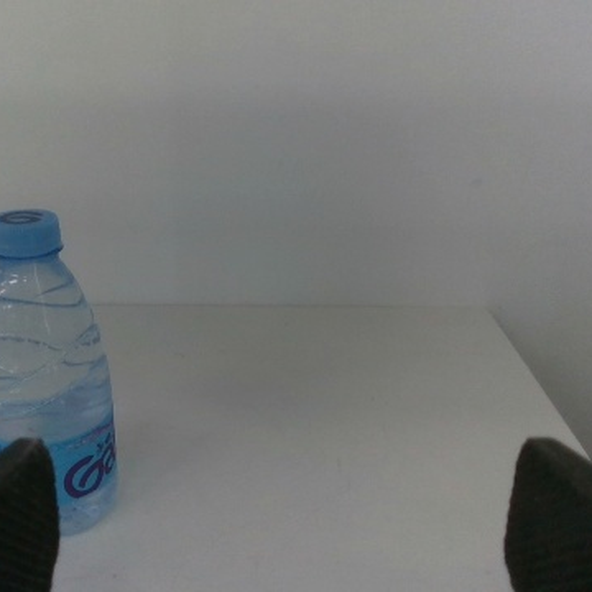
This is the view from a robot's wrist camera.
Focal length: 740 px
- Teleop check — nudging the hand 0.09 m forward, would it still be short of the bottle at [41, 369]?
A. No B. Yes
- B. Yes
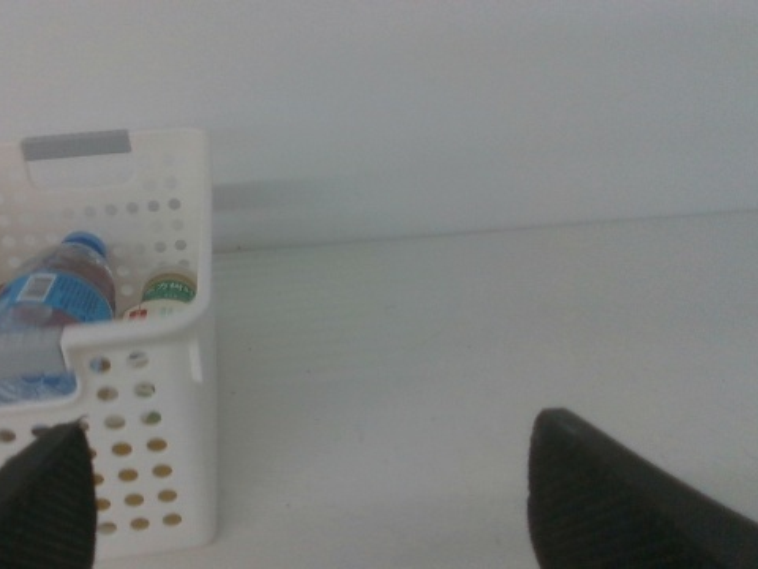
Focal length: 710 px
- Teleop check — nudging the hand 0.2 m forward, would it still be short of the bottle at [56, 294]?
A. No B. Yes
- B. Yes
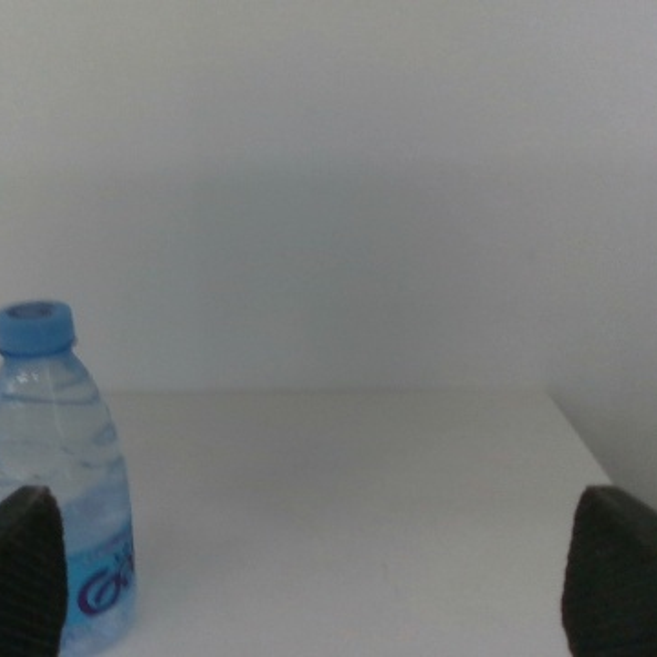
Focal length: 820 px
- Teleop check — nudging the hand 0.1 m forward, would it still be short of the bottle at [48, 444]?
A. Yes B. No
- A. Yes
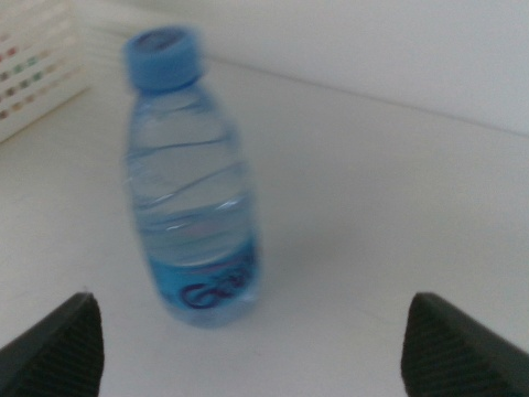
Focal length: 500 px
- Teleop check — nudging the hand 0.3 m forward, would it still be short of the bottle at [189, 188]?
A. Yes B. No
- B. No
